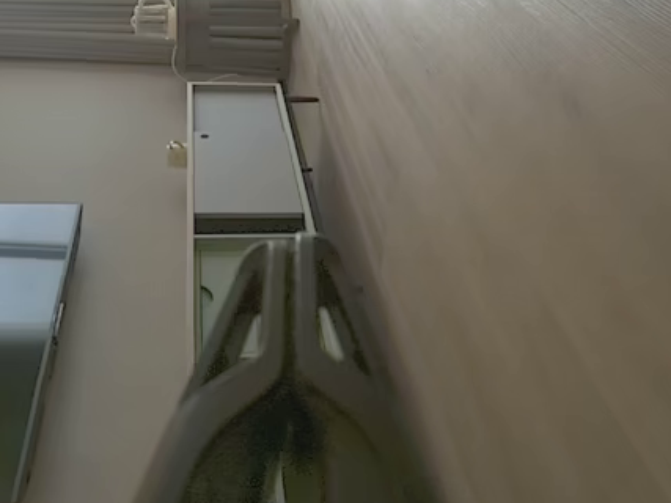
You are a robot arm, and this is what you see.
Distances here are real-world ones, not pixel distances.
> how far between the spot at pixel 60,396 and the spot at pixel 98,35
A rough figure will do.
I get 7 feet.
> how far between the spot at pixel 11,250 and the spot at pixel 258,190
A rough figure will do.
I get 3 feet.
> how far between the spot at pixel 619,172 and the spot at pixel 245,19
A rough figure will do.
I get 8 feet.
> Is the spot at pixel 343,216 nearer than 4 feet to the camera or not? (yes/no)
No.
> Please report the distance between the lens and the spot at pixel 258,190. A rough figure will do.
It's 7 feet away.
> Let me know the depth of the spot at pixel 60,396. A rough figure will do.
Somewhere near 7 feet.
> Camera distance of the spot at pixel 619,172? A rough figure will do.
3 feet from the camera.
